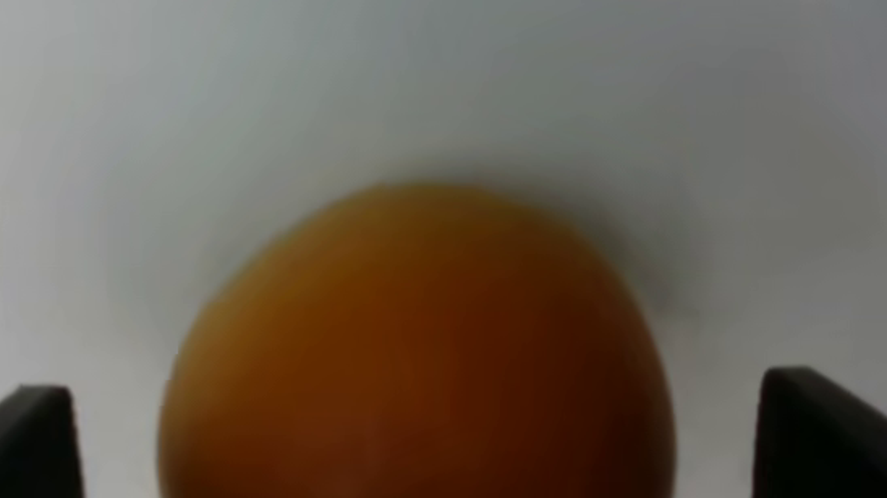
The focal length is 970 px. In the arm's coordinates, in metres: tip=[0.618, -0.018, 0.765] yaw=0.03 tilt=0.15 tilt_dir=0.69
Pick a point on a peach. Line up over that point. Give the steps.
Peach: pixel (418, 385)
Going straight down, the gripper lands at: (421, 429)
Offset right in the image ≈ -0.003 m
Offset up in the image ≈ 0.013 m
Image right, in the arm's axes = (cos(yaw), sin(yaw)) = (cos(0.03), sin(0.03)) = (1.000, 0.030)
Image up, in the arm's axes = (-sin(yaw), cos(yaw)) = (-0.030, 1.000)
Move = offset right · image right + offset up · image up = -0.003 · (1.000, 0.030) + 0.013 · (-0.030, 1.000) = (-0.003, 0.013) m
Target = tip + move = (0.618, -0.018) + (-0.003, 0.013) = (0.615, -0.005) m
Length of the move = √((-0.003)² + 0.013²) = 0.013 m
Lined up to begin with (within 0.02 m)? 0.013 < 0.02, so yes
